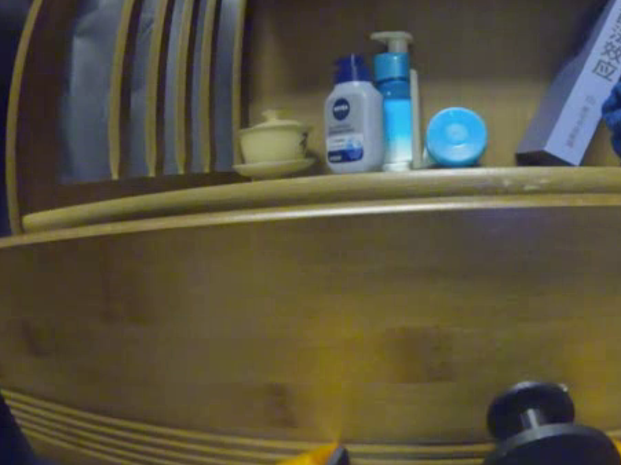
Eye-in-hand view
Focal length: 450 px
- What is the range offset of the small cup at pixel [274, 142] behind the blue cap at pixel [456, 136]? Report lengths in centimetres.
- My estimate is 23.4 cm.
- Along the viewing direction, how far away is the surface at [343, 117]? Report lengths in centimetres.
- The depth is 42.6 cm.
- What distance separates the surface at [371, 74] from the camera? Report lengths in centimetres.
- Roughly 43.0 cm.
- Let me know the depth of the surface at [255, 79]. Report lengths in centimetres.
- About 54.4 cm.
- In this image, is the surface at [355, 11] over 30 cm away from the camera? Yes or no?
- Yes.
